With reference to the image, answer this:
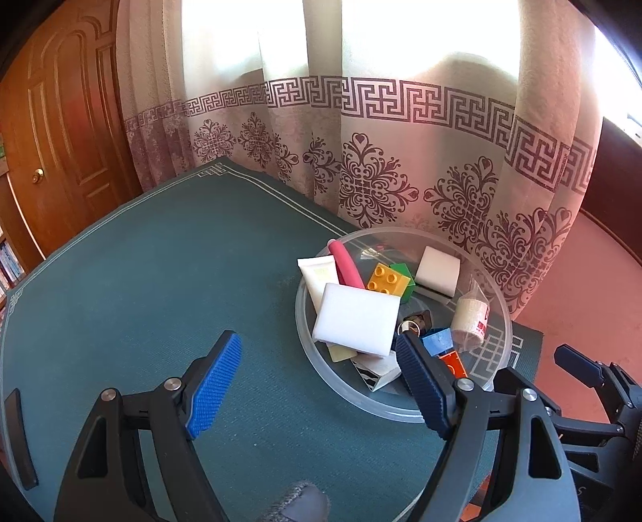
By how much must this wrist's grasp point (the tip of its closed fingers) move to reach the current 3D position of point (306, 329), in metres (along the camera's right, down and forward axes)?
(-0.009, 0.016, 0.071)

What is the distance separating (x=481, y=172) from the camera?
0.715 feet

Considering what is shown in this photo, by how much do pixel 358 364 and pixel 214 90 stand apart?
660mm

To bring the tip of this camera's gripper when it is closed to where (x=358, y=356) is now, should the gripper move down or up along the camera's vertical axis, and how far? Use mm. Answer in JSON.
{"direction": "down", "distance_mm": 40}

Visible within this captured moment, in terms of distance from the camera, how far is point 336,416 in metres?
0.179

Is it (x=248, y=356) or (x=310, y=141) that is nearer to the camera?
(x=248, y=356)

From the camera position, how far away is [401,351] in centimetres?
10.3

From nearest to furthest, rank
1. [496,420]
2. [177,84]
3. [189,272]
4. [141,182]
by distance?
[496,420] < [189,272] < [177,84] < [141,182]

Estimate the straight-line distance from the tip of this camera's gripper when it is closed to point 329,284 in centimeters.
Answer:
6.4

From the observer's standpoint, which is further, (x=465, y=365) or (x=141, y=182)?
(x=141, y=182)

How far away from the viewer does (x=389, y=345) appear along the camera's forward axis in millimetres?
168

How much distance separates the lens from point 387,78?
0.193 m

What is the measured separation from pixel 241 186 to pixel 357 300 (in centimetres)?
38.0

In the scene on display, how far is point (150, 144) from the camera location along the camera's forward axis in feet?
1.858

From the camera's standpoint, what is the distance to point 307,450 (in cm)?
15.7

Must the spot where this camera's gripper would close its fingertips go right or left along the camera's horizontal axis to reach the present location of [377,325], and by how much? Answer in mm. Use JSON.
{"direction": "right", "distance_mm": 45}

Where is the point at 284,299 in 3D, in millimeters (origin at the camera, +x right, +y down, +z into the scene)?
(-36, 34, 264)

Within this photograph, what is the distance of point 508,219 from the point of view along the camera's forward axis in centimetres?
19.0

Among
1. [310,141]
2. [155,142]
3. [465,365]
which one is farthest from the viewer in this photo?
[155,142]

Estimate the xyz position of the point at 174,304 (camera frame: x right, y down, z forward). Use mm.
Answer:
(-171, 42, 257)

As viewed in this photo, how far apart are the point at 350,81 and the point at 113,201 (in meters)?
1.345

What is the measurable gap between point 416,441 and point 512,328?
0.574 feet

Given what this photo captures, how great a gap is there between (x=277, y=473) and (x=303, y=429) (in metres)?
0.045

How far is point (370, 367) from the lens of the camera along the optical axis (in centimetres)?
17.7

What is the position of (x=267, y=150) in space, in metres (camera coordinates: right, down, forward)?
(-0.117, -0.275, 0.517)

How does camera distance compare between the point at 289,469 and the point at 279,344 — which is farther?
the point at 279,344

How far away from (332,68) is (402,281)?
0.280 m
